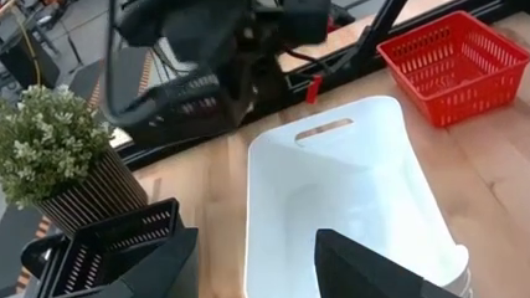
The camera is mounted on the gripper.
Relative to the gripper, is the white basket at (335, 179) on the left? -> No.
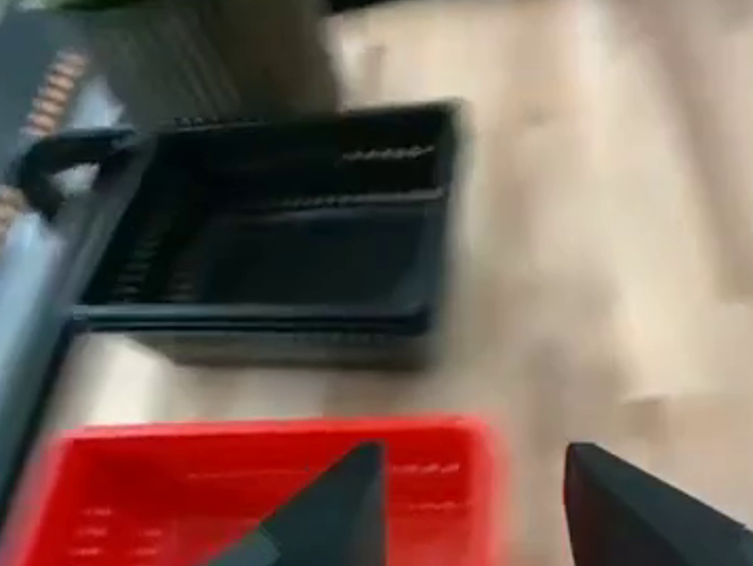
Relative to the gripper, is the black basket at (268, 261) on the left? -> Yes.
